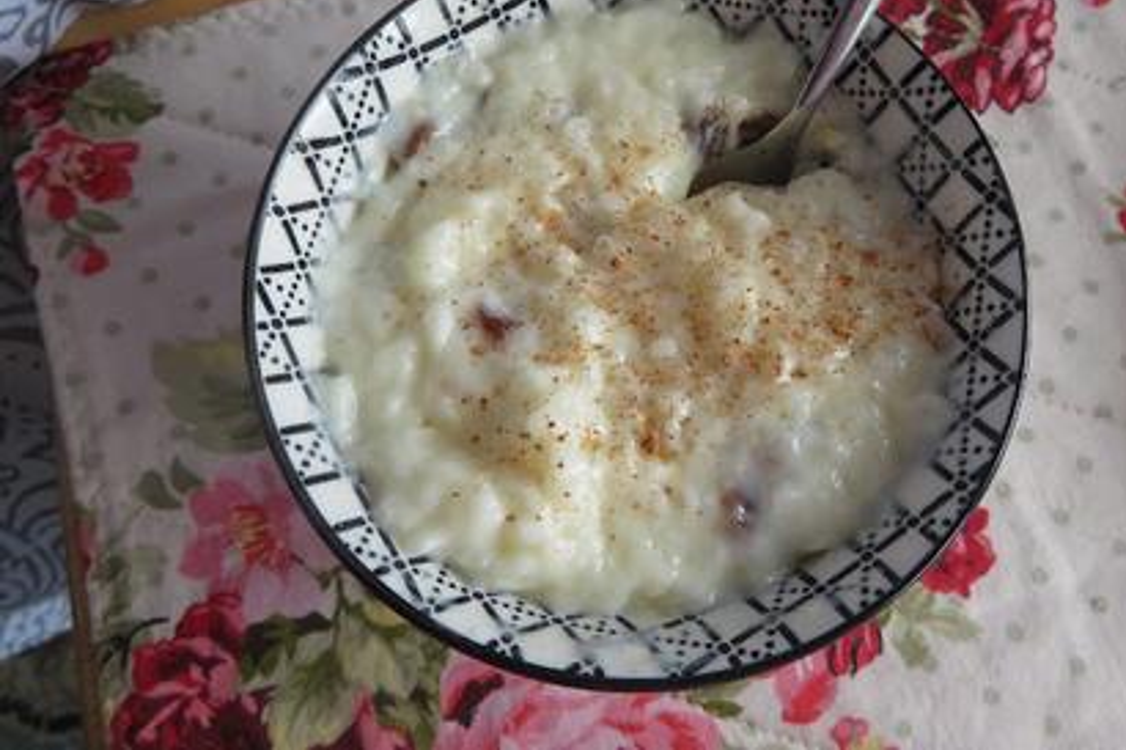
the white ceramic bowl at x=893, y=125 distance to camera = 33.6 centimetres
